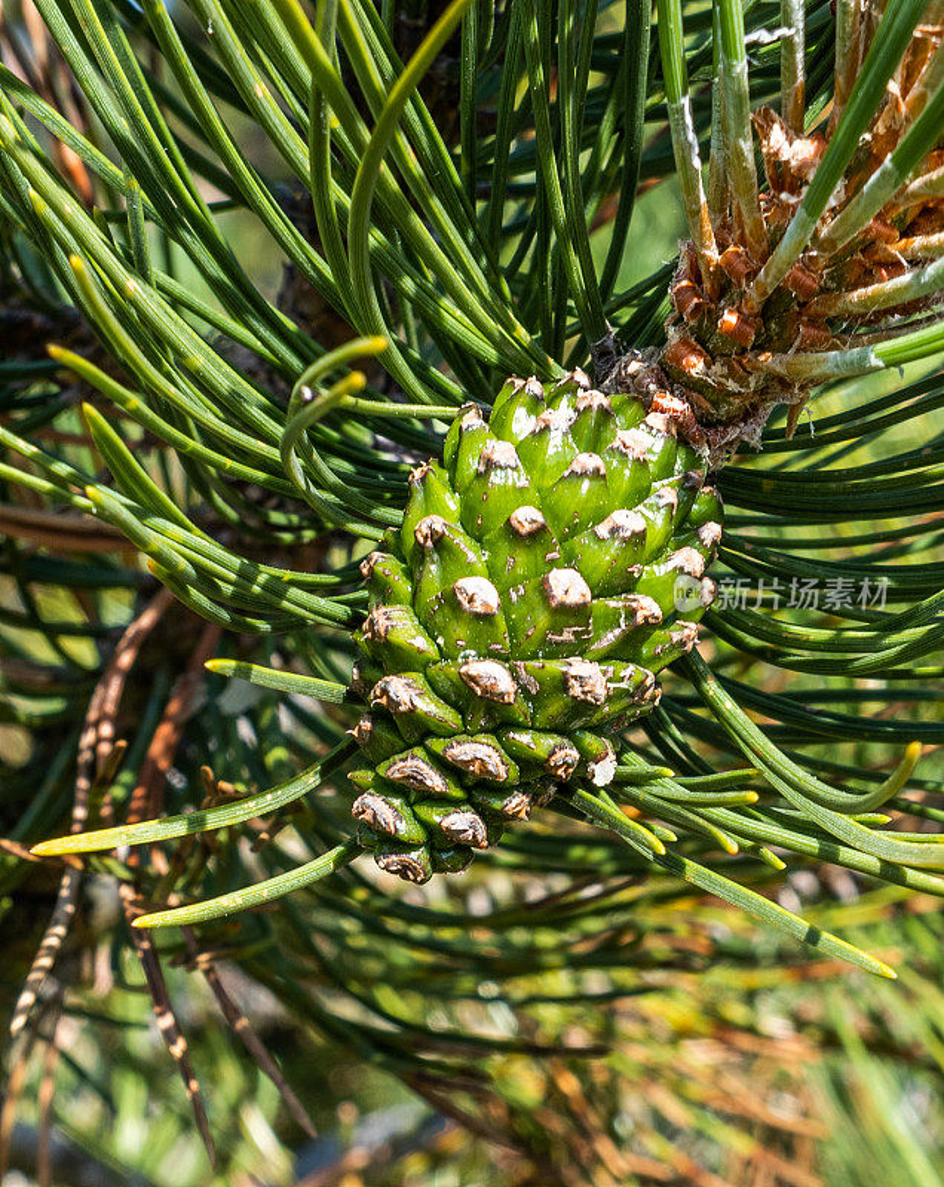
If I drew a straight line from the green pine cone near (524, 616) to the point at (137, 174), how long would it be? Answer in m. approximately 0.075 m
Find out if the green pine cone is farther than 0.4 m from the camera no
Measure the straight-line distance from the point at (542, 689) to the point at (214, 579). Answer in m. approximately 0.043 m
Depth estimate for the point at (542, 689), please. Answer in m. approximately 0.196 m
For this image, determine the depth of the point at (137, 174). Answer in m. approximately 0.206 m
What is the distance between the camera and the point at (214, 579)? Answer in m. approximately 0.200 m
